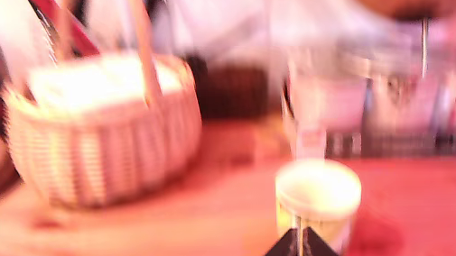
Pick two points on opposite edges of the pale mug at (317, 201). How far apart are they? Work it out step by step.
Real size ≈ 7.6 cm
Edges: (275, 189), (355, 212)
Size in pixels = √((355 − 275)² + (212 − 189)²) = 83 px
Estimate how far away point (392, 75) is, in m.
0.53
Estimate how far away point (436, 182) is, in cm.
54.2
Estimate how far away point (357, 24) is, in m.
0.73
